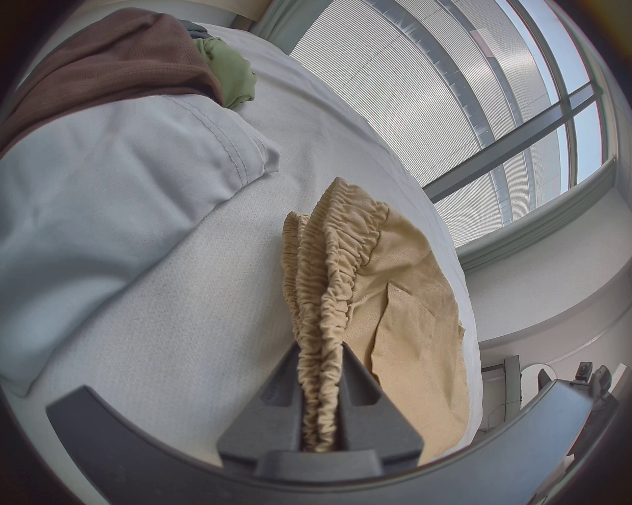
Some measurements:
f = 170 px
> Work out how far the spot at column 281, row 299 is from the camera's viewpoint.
Roughly 101 millimetres from the viewpoint.
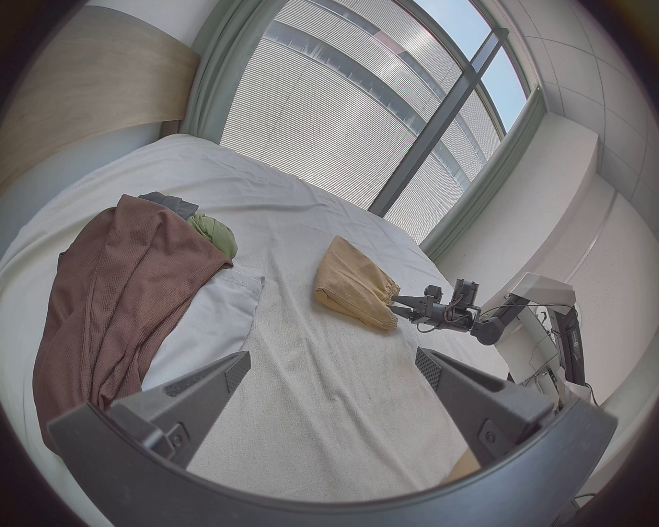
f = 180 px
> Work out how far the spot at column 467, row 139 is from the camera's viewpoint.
Roughly 1166 millimetres from the viewpoint.
